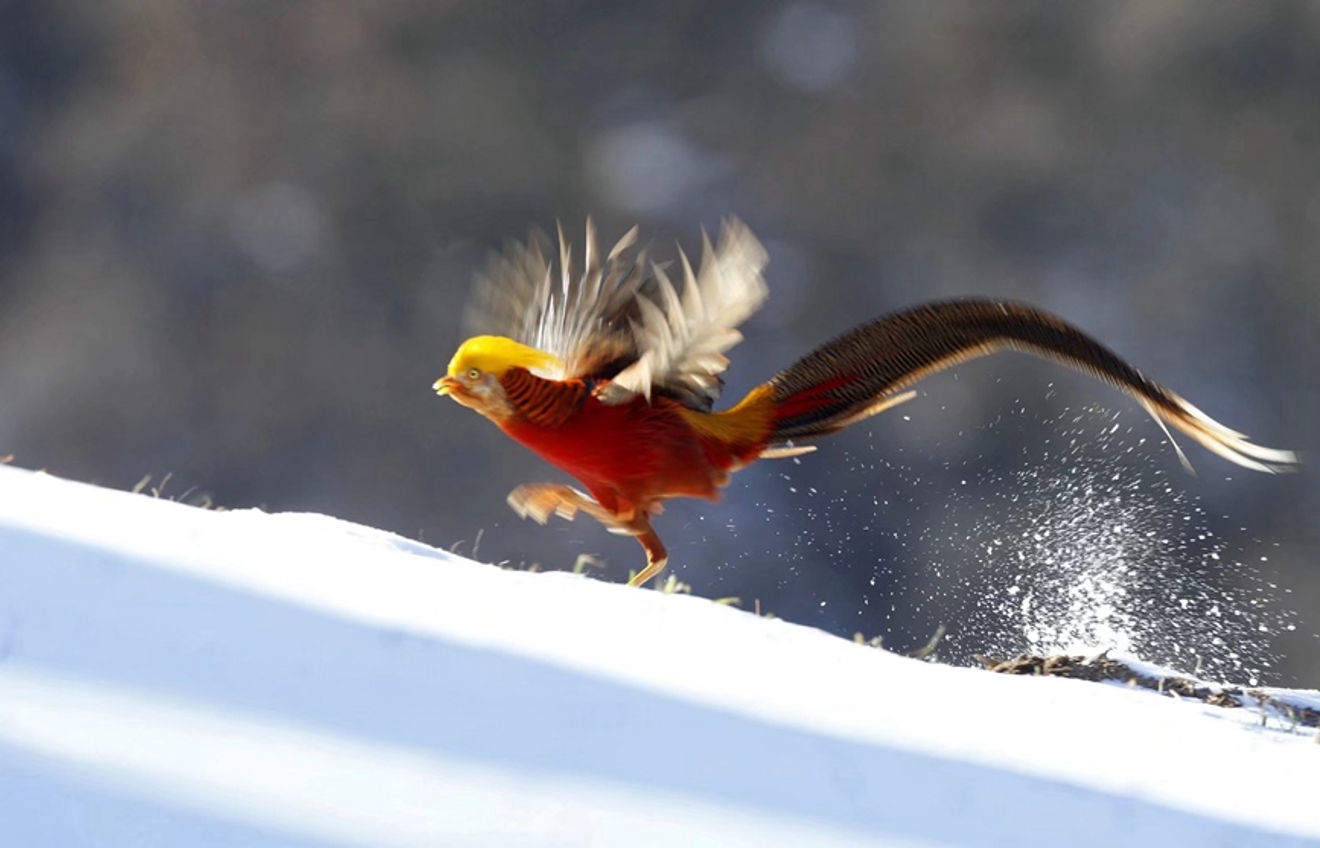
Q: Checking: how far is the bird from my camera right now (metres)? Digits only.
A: 2.40
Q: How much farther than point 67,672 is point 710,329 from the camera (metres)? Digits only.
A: 0.79
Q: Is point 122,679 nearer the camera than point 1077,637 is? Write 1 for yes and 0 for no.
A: 1
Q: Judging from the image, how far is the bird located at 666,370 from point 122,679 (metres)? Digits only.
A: 0.94
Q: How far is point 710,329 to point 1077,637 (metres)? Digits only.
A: 0.70
